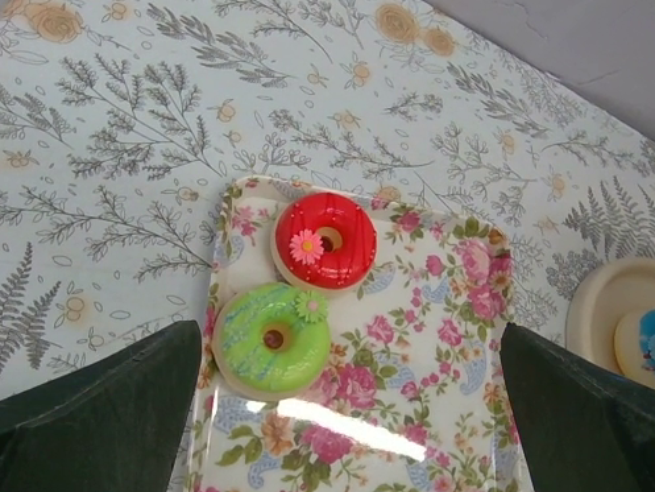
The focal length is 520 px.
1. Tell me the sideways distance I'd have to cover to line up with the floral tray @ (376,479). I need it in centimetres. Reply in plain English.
The off-center distance of the floral tray @ (376,479) from the gripper centerline is 1.4 centimetres right.
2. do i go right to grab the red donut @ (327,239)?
No
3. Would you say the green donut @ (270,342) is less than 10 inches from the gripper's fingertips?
Yes
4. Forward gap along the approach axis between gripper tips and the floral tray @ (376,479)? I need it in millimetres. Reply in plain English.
The along-axis distance from the fingertips to the floral tray @ (376,479) works out to 25 millimetres.
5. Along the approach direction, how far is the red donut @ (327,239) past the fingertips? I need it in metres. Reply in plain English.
The approach depth from the fingertips to the red donut @ (327,239) is about 0.144 metres.
